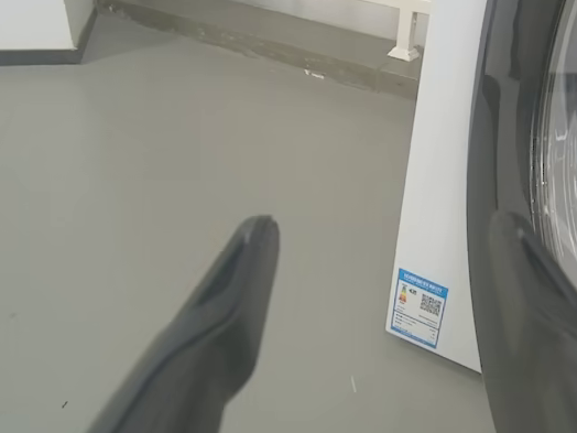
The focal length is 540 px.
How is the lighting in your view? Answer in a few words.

Fairly bright and even

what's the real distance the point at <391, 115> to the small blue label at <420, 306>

around 0.682 m

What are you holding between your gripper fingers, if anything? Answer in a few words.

Nothing that I can see

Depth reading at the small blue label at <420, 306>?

around 0.670 m

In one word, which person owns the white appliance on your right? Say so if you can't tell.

Unknown

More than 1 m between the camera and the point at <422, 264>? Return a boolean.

false

